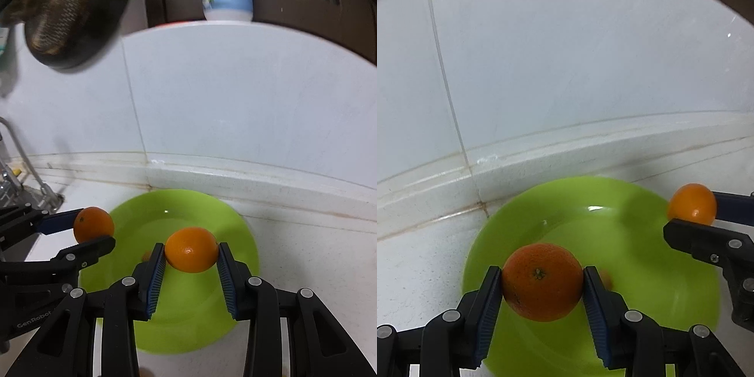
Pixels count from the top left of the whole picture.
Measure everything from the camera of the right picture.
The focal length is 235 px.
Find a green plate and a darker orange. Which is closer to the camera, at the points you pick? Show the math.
Green plate: at (639, 258), depth ≈ 19.7 cm
Darker orange: at (543, 285), depth ≈ 9.7 cm
Comparison: 9.7 < 19.7
Closer to the camera: darker orange
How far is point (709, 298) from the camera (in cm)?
15.4
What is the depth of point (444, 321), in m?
0.07
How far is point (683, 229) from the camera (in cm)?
10.9
